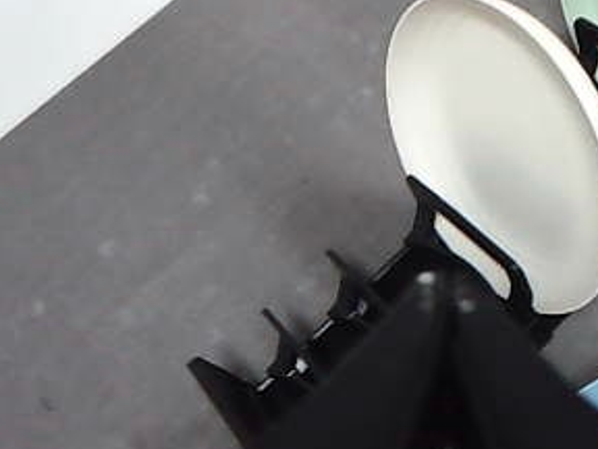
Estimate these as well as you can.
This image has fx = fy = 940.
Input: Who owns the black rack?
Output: The photo can't show who owns the rack.
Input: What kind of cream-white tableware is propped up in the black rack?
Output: Plate
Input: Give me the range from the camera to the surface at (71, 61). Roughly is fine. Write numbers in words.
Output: Eighty-nine centimetres
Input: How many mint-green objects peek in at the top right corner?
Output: Just one
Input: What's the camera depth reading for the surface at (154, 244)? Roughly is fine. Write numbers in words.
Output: Seventy-five centimetres
